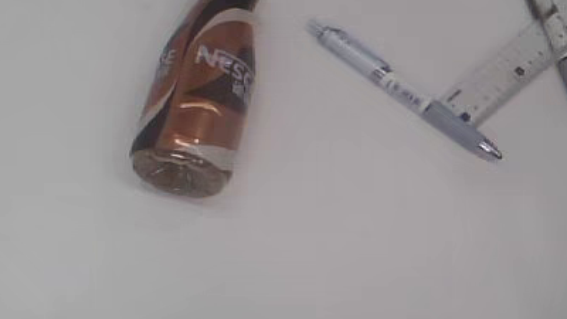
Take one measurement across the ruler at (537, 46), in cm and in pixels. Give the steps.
Physical size ≈ 2.9 cm
Opposite edges: (523, 29), (551, 63)
Size in the image = sqrt((551 - 523)^2 + (63 - 29)^2) = 44 px
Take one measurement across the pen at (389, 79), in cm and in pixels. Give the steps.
Physical size ≈ 14.9 cm
Opposite edges: (309, 21), (498, 159)
Size in the image = sqrt((498 - 309)^2 + (159 - 21)^2) = 234 px
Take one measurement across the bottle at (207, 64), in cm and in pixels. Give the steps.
Physical size ≈ 5.4 cm
Opposite edges: (163, 50), (253, 79)
Size in the image = sqrt((253 - 163)^2 + (79 - 50)^2) = 95 px
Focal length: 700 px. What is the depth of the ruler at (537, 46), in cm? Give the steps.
Distance from the camera = focal length * physical size / size in the image = 700 * 2.9 / 44 = 46.1 cm
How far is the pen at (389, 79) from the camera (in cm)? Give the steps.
Distance from the camera = focal length * physical size / size in the image = 700 * 14.9 / 234 = 44.6 cm
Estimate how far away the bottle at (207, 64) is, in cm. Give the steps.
Distance from the camera = focal length * physical size / size in the image = 700 * 5.4 / 95 = 39.8 cm
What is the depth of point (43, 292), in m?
0.389
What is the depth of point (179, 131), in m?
0.367
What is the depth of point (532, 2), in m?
0.487
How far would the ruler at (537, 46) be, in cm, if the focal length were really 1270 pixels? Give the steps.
Distance from the camera = focal length * physical size / size in the image = 1270 * 2.9 / 44 = 83.7 cm
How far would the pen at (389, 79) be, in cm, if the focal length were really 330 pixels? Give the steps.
Distance from the camera = focal length * physical size / size in the image = 330 * 14.9 / 234 = 21.0 cm
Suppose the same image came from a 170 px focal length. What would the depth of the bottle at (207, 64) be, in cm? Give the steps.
Distance from the camera = focal length * physical size / size in the image = 170 * 5.4 / 95 = 9.7 cm
